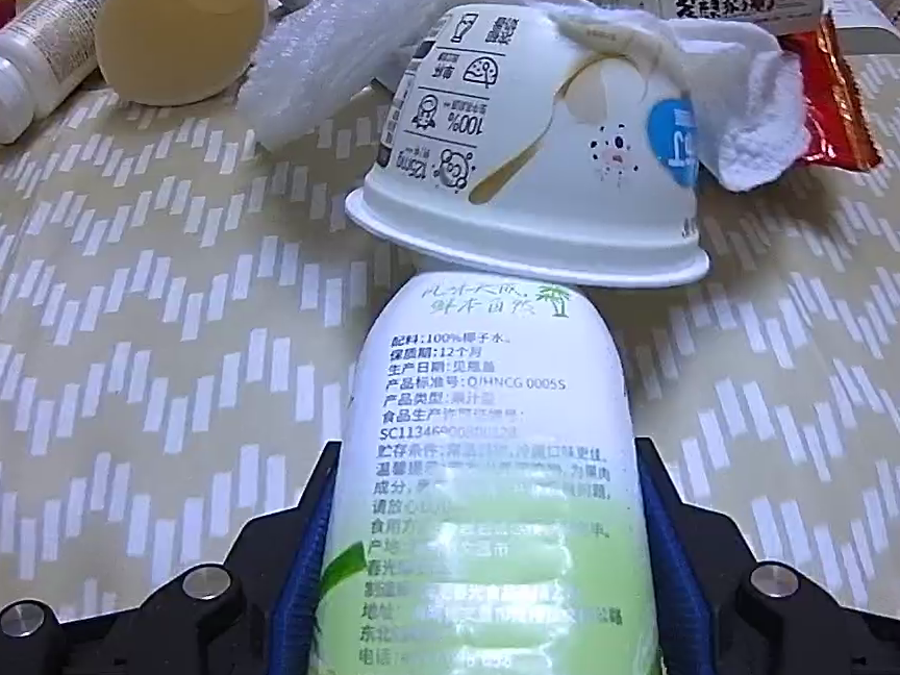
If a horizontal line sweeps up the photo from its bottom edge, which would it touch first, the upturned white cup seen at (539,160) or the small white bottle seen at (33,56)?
the upturned white cup
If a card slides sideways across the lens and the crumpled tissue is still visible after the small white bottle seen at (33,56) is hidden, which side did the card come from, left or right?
left
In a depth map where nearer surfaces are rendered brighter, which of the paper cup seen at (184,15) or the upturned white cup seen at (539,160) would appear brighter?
the upturned white cup
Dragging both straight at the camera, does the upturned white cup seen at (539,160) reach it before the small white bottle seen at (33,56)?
yes
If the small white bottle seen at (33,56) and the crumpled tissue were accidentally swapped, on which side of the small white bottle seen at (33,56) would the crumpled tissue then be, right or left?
left
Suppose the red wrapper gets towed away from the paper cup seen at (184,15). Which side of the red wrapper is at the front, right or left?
right
